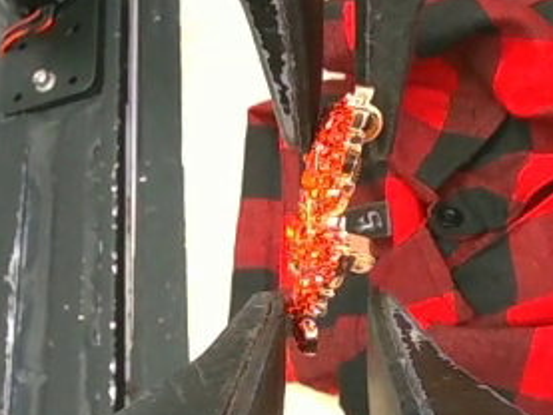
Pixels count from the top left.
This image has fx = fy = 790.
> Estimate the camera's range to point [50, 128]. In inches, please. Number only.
19.2
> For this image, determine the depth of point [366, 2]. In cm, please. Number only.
11.9
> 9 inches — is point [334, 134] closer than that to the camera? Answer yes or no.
Yes
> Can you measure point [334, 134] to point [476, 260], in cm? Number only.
21.0
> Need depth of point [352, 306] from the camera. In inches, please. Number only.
13.3
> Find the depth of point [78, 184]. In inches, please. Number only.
18.2
